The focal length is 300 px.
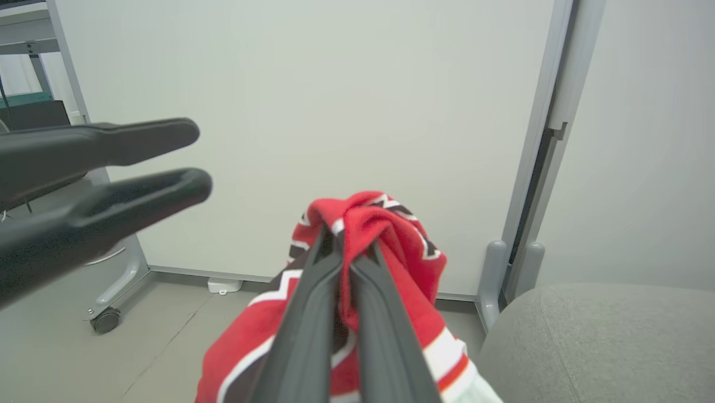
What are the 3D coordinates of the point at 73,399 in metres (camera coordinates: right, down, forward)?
(-0.593, 0.413, 0.552)

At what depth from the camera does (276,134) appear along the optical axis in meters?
0.62

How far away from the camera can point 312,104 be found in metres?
0.59

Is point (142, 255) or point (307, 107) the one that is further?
point (142, 255)

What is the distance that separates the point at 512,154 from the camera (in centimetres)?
58.1

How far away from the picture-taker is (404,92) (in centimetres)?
55.7

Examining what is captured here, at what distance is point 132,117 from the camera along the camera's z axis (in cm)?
64.0

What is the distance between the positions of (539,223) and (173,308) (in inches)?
37.51

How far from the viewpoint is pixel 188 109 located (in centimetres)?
62.2

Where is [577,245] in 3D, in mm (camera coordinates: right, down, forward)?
(484, 97, 644)

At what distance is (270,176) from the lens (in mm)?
666

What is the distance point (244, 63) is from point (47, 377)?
32.37 inches

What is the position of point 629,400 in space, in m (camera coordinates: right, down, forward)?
(0.230, 0.168, 0.236)

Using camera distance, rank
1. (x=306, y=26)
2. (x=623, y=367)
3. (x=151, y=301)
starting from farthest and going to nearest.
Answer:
1. (x=151, y=301)
2. (x=306, y=26)
3. (x=623, y=367)

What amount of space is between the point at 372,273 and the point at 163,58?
0.72 meters

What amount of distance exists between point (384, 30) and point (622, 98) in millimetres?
437

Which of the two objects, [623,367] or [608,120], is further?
[608,120]

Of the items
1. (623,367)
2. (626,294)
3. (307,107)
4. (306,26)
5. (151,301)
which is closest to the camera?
(623,367)

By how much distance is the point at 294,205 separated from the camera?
691 mm

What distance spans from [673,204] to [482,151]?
0.40 metres

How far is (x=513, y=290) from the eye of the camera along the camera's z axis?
70.8 cm

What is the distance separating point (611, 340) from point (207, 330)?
0.80 meters

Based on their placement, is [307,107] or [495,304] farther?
[495,304]
